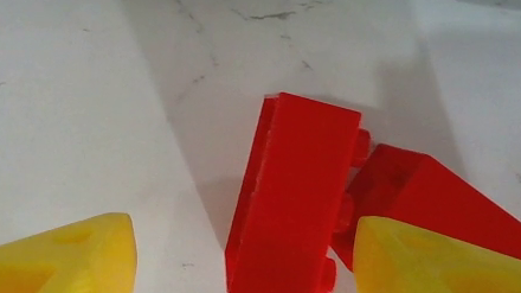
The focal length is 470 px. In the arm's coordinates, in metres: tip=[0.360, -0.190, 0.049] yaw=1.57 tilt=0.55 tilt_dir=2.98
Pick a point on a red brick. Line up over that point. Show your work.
Red brick: pixel (293, 205)
Spot straight below the gripper: (242, 230)
Error right in the picture: about 0.011 m
Error up in the picture: about 0.005 m
Picture right, in the arm's axes = (cos(yaw), sin(yaw)) = (cos(1.57), sin(1.57)) = (0.001, 1.000)
Picture up, in the arm's axes = (-sin(yaw), cos(yaw)) = (-1.000, 0.001)
Move = error right * picture right + error up * picture up = 0.011 * (0.001, 1.000) + 0.005 * (-1.000, 0.001) = (-0.005, 0.011) m
New position = tip + move = (0.360, -0.190) + (-0.005, 0.011) = (0.355, -0.179) m
Length of the move = sqrt((-0.005)^2 + 0.011^2) = 0.012 m
Lined up to begin with (within 0.02 m)? 0.012 < 0.02, so yes
